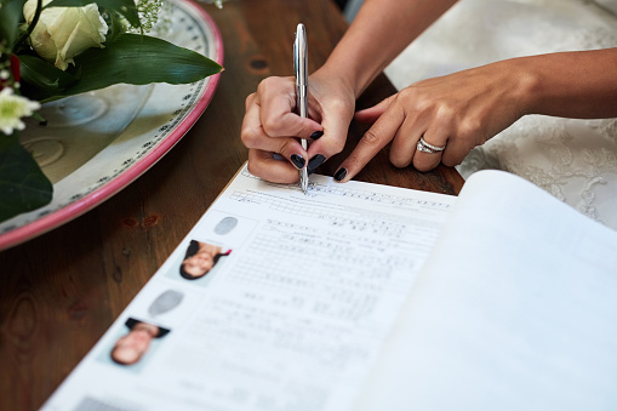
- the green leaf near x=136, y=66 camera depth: 62.7 cm
